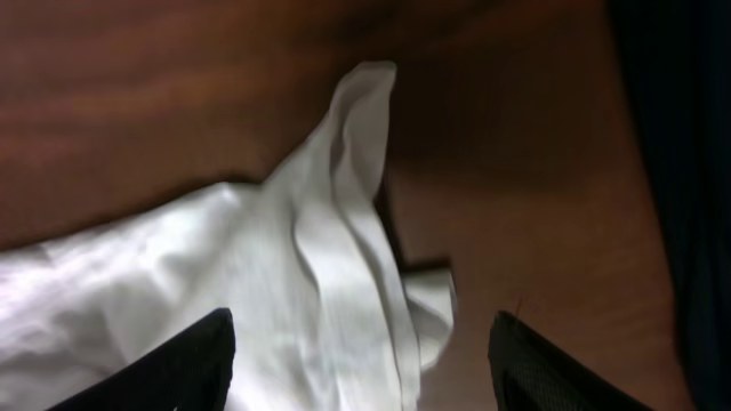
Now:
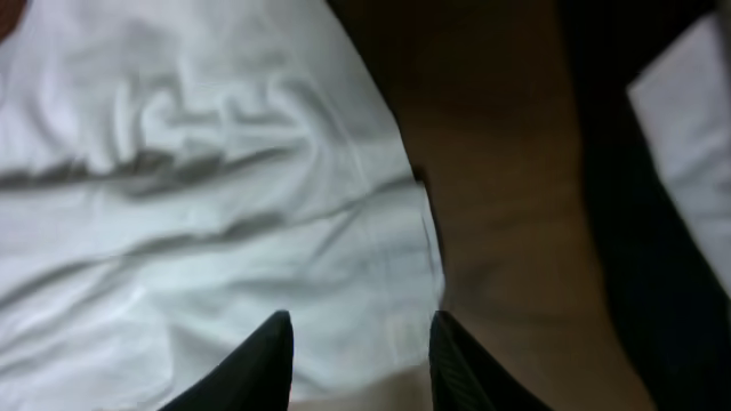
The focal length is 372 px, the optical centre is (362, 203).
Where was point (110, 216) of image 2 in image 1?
hidden
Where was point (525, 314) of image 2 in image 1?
out of view
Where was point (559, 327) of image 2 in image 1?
out of view
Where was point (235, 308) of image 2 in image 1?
out of view
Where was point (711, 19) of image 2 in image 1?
out of view
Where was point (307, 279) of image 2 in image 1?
out of view
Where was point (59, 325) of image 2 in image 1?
out of view
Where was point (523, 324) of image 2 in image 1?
out of view
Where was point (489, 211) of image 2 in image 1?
hidden
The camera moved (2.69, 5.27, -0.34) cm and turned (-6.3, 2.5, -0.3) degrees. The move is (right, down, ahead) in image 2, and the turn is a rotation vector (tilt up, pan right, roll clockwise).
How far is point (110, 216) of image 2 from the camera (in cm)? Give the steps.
Same point in image 1: hidden, so can't triangulate
Depth ≈ 18.9 cm
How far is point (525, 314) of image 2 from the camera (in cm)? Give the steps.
Same point in image 1: out of view, so can't triangulate
Depth ≈ 20.2 cm
